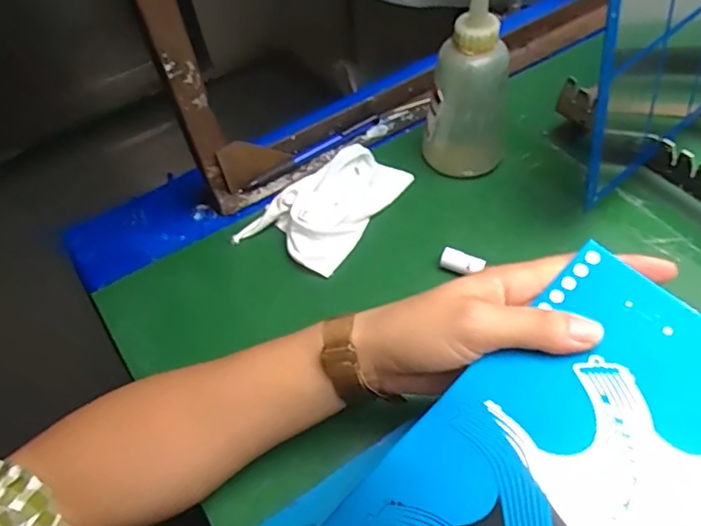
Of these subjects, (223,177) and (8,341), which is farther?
(8,341)

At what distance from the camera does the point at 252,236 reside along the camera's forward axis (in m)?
0.436

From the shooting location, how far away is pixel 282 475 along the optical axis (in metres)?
0.331

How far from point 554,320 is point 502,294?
0.029 metres

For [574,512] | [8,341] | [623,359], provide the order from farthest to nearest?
1. [8,341]
2. [623,359]
3. [574,512]

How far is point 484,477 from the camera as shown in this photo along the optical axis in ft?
0.774

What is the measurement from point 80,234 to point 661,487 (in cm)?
41.2

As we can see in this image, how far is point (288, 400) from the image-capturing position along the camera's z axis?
290 mm

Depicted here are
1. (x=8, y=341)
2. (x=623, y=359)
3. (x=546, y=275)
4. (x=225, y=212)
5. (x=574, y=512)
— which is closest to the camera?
(x=574, y=512)

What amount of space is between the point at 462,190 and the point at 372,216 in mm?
79

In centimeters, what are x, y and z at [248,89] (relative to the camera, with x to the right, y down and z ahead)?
(-35.9, -61.2, 197.4)

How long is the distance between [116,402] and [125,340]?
3.70 inches

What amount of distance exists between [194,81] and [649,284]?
315 millimetres

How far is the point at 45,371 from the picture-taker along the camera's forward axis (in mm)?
679

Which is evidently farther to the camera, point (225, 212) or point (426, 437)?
point (225, 212)

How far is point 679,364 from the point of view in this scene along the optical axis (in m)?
0.243

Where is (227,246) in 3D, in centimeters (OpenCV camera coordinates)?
(-9.5, -1.2, 43.3)

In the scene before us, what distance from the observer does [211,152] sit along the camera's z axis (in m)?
0.439

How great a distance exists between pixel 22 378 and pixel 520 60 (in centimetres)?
66.5

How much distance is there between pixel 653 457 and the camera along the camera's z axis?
0.742ft

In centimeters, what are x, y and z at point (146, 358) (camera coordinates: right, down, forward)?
(-14.7, 6.9, 40.5)

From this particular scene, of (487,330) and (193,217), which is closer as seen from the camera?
(487,330)

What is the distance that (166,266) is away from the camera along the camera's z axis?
1.408 feet
